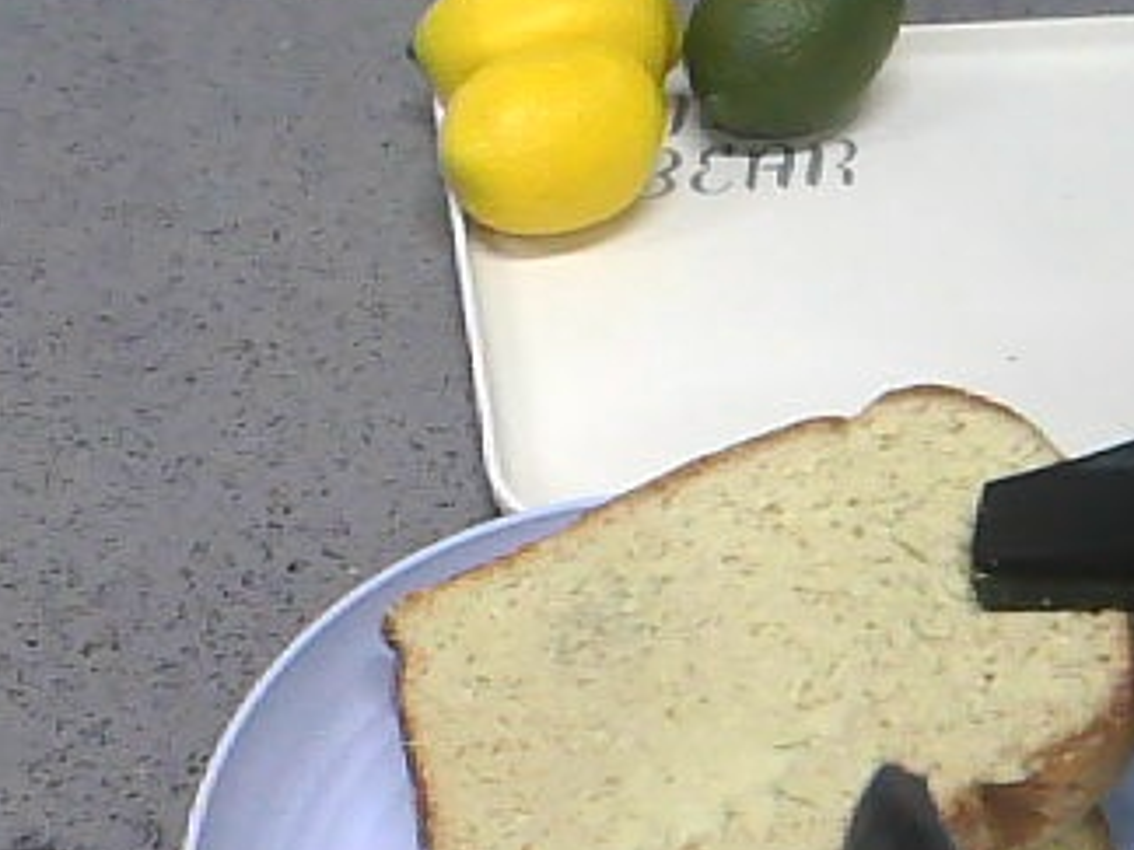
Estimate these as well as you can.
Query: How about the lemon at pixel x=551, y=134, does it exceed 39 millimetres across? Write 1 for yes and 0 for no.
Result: 1
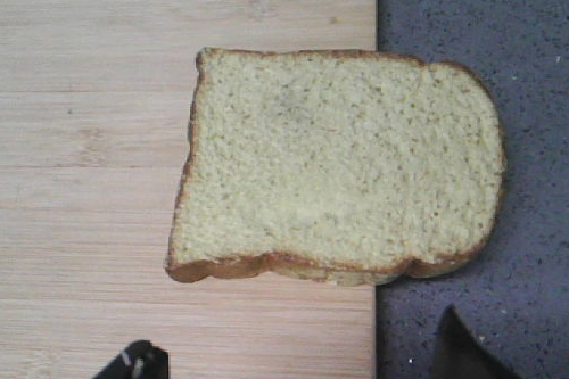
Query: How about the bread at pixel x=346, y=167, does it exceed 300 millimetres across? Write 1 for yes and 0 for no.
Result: 0
